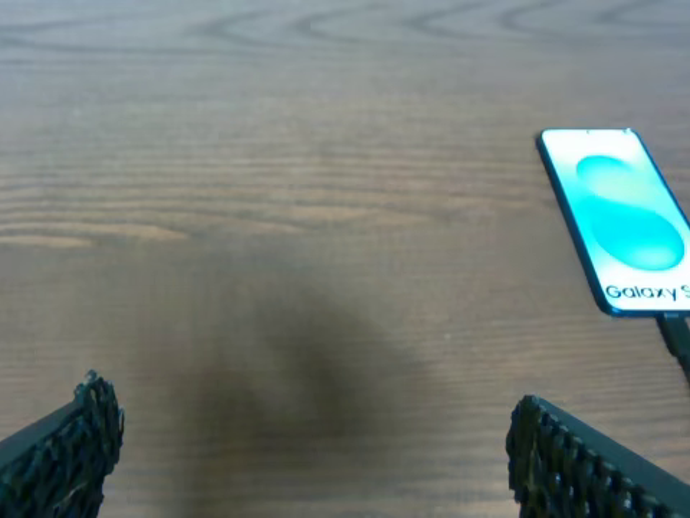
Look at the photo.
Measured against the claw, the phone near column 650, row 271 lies right.
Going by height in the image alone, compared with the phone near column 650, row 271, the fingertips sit lower.
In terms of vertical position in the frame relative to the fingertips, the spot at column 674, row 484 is further down.
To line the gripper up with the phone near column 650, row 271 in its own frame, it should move 8.0 inches right and 2.3 inches down.
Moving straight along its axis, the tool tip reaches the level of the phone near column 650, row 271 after 7.0 inches.
